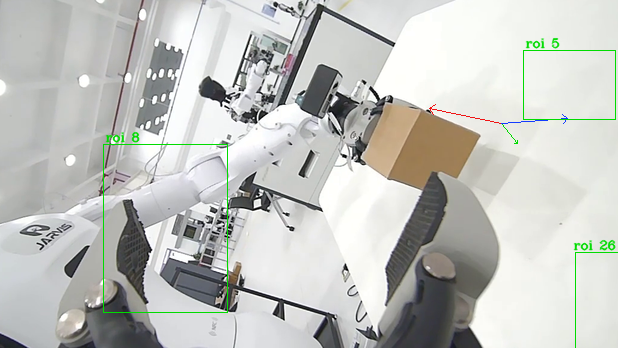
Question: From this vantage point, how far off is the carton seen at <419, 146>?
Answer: The depth is 31.1 centimeters.

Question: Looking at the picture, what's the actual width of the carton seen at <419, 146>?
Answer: I'd put it at 8.1 centimeters.

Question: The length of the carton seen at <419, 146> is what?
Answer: Maybe 11.5 centimeters.

